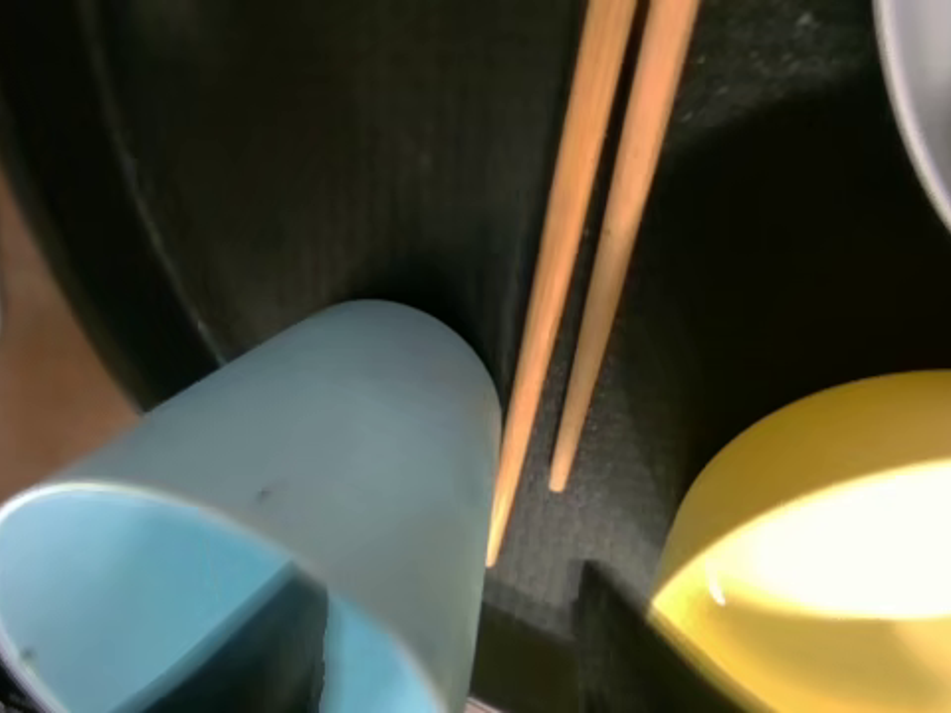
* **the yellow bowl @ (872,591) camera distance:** 5.9 inches
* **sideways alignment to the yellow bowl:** right by 4.0 inches
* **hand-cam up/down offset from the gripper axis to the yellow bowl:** down by 1.7 inches
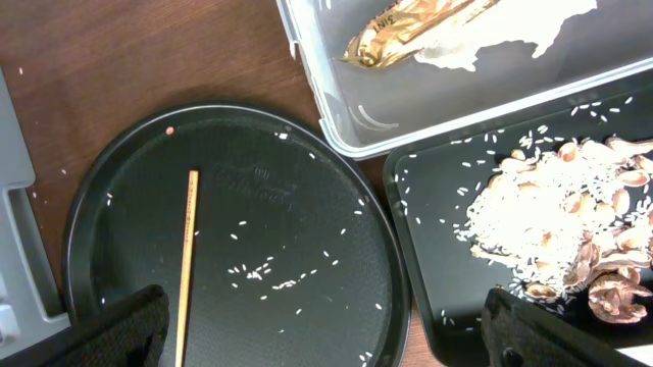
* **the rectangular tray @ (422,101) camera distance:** 11.2 inches
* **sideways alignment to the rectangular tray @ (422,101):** right by 3.3 inches
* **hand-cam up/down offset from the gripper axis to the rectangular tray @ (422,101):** up by 0.7 inches
